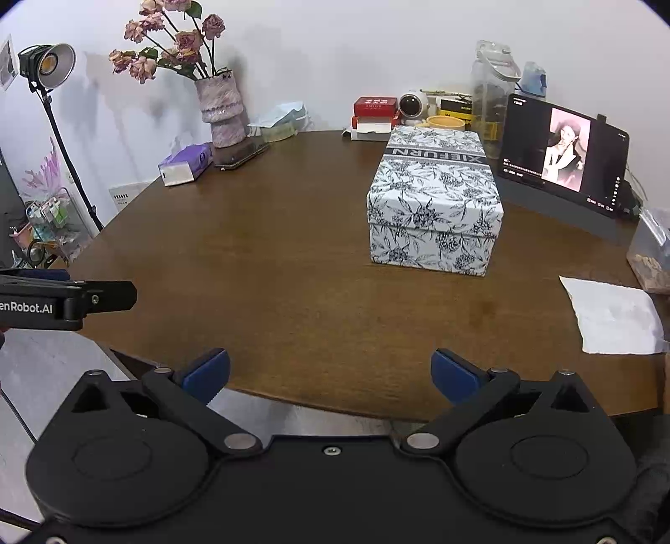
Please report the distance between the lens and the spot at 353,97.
79.3 centimetres

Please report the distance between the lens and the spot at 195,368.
9.6 centimetres

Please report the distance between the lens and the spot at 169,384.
7.6 centimetres

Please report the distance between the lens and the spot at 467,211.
32.2 centimetres

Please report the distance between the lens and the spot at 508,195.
52.0 centimetres

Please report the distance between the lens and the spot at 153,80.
85.2 centimetres

